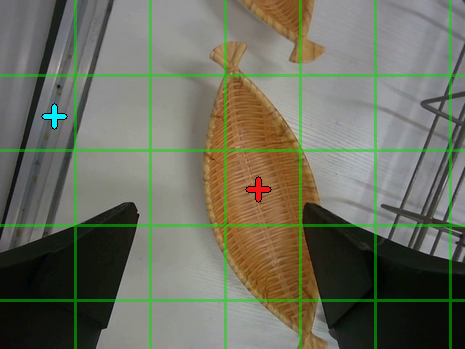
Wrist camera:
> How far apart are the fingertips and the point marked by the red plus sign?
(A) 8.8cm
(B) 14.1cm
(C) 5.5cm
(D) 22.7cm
(B)
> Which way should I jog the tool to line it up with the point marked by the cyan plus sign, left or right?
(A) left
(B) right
(A)
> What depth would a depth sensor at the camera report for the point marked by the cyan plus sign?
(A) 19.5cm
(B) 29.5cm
(B)
